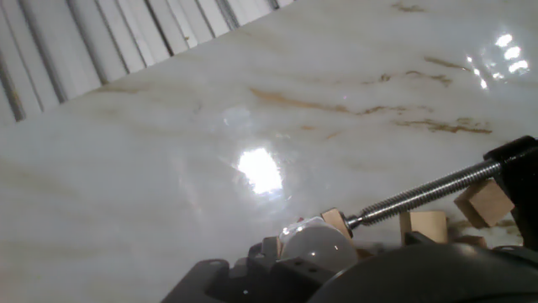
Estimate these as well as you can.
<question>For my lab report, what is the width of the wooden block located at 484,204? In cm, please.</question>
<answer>around 3.7 cm</answer>
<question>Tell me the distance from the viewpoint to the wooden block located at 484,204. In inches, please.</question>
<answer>around 12.7 in</answer>
